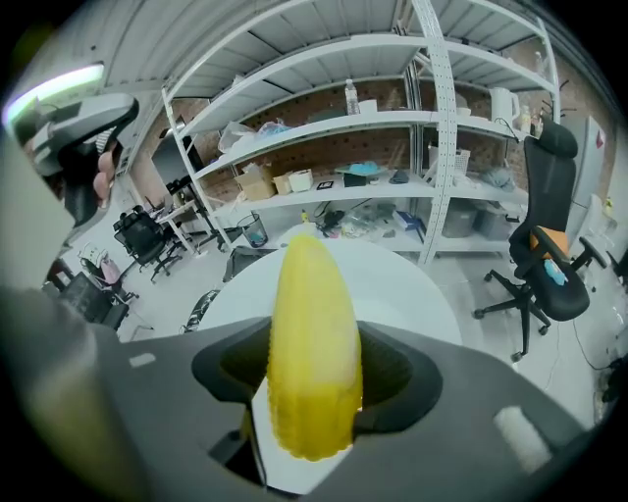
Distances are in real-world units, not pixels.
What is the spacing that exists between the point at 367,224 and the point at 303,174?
0.628 m

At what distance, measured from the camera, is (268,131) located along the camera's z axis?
0.747 metres

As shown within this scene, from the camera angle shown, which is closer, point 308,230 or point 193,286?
point 308,230

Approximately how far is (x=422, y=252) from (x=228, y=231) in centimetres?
246.3

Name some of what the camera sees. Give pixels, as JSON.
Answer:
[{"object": "round white table", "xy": [401, 284]}, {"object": "office chair", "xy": [549, 244]}, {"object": "corn cob", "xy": [312, 324]}]

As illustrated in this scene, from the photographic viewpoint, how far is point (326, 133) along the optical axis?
3.639 feet

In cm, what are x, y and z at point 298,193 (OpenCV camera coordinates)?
(-12.0, -39.4, 102.2)

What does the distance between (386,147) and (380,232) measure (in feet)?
2.482

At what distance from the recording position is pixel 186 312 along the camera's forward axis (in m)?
1.159

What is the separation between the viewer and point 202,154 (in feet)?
5.097

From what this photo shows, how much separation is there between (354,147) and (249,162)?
114.5cm

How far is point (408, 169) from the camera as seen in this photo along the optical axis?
1.099m

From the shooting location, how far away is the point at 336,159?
1256 mm

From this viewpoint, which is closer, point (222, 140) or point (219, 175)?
point (222, 140)

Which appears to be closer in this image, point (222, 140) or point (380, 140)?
point (222, 140)

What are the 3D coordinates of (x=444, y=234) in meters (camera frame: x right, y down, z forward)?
(0.954, -0.101, 0.894)

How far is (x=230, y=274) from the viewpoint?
4.285 ft

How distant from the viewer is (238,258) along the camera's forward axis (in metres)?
1.424
